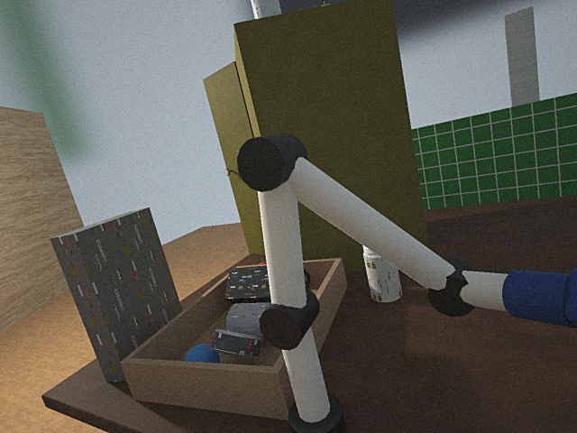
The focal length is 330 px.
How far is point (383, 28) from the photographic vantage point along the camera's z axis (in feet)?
2.555

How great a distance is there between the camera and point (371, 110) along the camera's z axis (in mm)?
808

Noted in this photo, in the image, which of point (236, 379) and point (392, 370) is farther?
point (392, 370)

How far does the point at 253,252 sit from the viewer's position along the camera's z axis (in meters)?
1.237

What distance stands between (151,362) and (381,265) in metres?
0.452

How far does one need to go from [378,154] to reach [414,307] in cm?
38.3

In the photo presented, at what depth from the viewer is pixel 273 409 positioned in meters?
0.453

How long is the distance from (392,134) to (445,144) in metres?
0.492

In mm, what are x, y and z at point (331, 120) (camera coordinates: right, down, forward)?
(105, -235, 798)

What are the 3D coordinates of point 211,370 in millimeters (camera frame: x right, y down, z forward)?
(-113, 224, 477)

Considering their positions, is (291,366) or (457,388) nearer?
(291,366)

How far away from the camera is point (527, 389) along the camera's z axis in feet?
1.344

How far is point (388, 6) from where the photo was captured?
30.38 inches

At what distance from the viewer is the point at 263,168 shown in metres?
0.312

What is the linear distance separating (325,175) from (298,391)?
25.5 centimetres

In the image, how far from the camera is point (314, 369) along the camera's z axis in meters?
0.383

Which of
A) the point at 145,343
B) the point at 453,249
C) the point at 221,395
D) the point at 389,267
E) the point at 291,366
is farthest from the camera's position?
the point at 453,249
